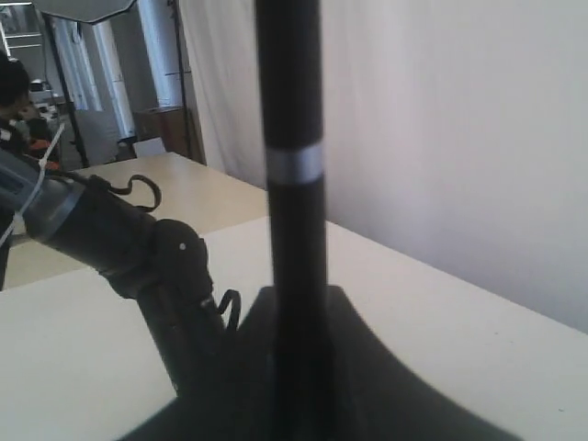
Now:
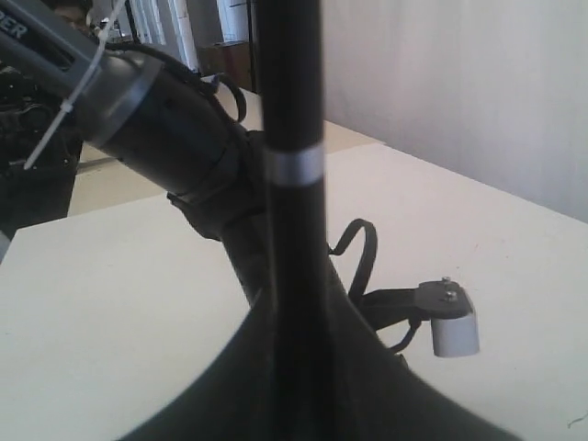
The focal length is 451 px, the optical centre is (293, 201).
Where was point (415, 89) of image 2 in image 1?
[328, 161]
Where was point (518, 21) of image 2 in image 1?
[397, 114]
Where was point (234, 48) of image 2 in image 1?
[169, 114]
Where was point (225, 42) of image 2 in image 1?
[160, 107]
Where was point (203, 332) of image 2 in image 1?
[136, 392]
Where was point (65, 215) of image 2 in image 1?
[3, 289]
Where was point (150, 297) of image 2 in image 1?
[86, 364]
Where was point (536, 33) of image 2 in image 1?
[410, 124]
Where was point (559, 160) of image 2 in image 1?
[437, 223]
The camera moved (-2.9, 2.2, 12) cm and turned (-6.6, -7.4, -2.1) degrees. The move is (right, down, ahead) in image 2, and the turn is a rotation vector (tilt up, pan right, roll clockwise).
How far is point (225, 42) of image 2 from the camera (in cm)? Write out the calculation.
Same point in image 1: (160, 107)
Lens distortion: small
Without the rotation = (160, 107) rotated by (6.6, 7.4, 2.1) degrees = (223, 51)
Disparity in y = 51 − 42 = 9 px, too small to triangulate
Depth by eye ≈ 338.6 cm
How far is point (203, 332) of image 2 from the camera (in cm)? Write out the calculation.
Same point in image 1: (136, 392)
Lens distortion: small
Without the rotation = (136, 392) rotated by (6.6, 7.4, 2.1) degrees = (198, 323)
Disparity in y = 323 − 332 = -9 px, too small to triangulate
Depth by eye ≈ 48.7 cm
